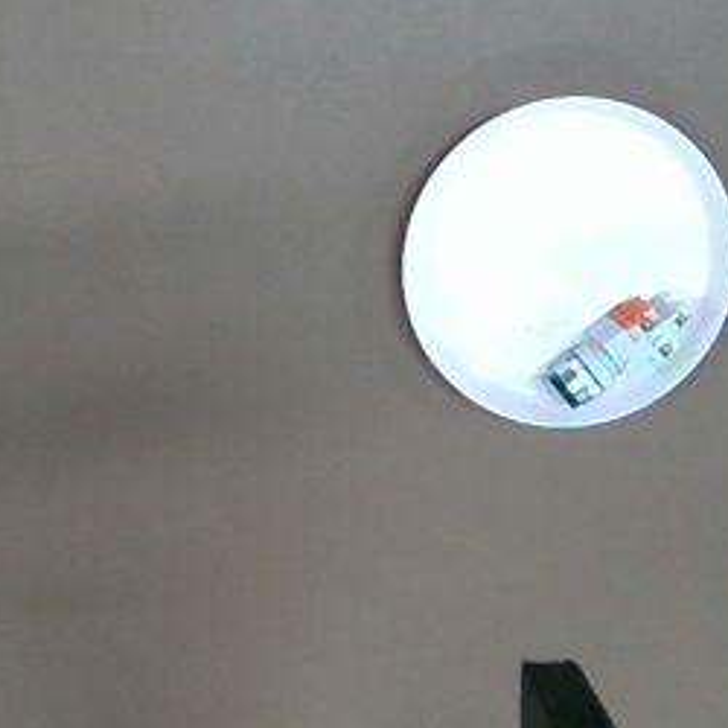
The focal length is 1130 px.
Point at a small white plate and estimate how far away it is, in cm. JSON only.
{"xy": [578, 205], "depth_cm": 62.3}
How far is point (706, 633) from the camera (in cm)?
67.6
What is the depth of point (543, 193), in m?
0.622
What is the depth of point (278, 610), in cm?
67.4
